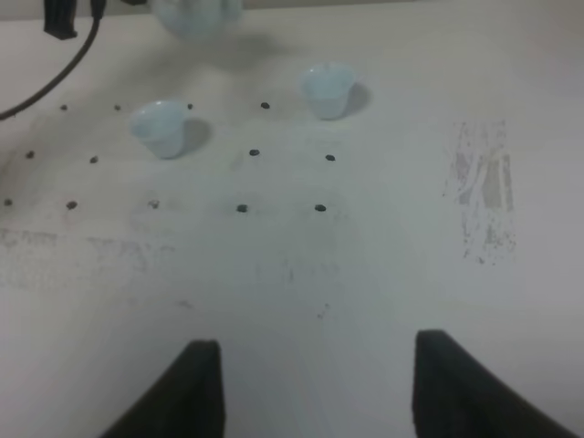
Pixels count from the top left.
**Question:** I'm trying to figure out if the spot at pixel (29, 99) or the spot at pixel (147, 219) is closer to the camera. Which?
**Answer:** the spot at pixel (147, 219)

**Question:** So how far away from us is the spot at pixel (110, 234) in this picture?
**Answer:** 50.4 centimetres

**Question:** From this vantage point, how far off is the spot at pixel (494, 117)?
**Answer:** 53.0 centimetres

